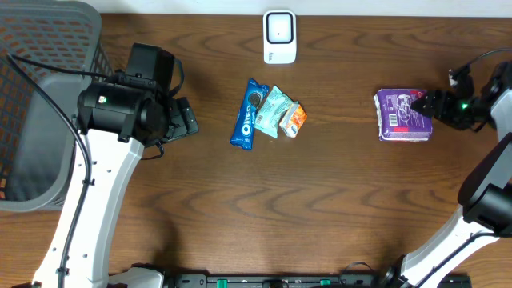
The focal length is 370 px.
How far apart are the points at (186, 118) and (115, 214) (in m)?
0.219
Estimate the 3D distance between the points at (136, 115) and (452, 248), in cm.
52.5
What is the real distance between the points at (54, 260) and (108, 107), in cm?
17.3
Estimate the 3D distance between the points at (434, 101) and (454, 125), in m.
0.073
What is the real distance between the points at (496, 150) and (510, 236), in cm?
12.7
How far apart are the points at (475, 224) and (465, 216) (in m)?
0.022
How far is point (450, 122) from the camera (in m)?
0.820
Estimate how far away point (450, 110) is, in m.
0.813
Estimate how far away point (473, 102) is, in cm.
77.8
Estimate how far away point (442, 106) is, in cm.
80.8
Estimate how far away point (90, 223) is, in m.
0.391
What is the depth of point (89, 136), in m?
0.412
